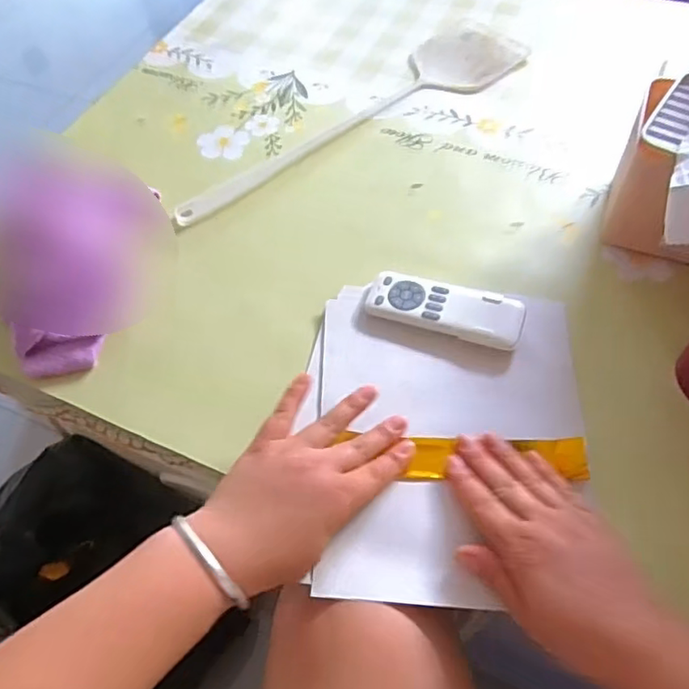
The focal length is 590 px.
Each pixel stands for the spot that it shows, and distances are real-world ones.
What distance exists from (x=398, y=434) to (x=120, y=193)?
297 millimetres

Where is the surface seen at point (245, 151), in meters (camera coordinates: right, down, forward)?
(-0.107, -0.207, 0.632)

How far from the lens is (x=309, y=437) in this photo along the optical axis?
15.63 inches

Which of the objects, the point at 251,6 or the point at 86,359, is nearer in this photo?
the point at 86,359

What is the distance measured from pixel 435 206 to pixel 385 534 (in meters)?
0.316

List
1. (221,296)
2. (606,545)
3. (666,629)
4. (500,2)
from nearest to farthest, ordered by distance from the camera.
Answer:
1. (666,629)
2. (606,545)
3. (221,296)
4. (500,2)

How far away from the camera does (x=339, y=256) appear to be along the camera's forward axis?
0.529 m

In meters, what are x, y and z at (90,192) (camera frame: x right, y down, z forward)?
(-0.203, -0.122, 0.471)

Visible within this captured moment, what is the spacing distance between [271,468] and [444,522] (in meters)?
0.122

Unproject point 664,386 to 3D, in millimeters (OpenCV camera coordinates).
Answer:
(243, 32, 446)

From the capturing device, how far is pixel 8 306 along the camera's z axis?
1.541ft

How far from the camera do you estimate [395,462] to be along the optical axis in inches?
16.13

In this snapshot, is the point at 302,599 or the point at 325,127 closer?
the point at 302,599

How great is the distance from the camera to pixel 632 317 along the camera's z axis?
0.479m

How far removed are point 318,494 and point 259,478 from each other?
0.037 m

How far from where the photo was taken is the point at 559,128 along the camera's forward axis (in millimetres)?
617

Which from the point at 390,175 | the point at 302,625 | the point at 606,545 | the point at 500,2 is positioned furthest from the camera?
the point at 500,2

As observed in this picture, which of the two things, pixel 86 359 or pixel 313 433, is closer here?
pixel 313 433

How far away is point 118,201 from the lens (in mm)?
482

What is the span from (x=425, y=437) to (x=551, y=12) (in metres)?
0.609

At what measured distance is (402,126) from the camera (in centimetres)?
63.8

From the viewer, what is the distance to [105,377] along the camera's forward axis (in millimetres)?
482

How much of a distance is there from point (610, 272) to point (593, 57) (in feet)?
1.050
